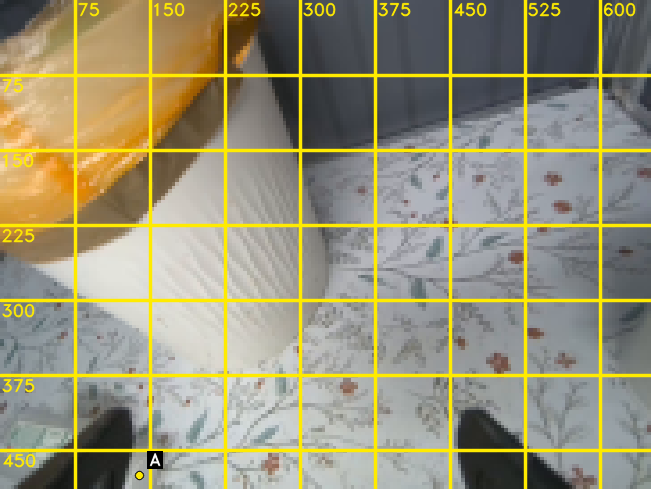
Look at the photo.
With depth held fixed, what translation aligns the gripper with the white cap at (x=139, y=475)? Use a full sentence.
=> Depth aside, aligning with the white cap at (x=139, y=475) needs a move of 0.135m left and 0.225m down.
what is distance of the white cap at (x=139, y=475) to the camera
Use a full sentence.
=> The distance between the camera and the white cap at (x=139, y=475) comes out to 0.298m.
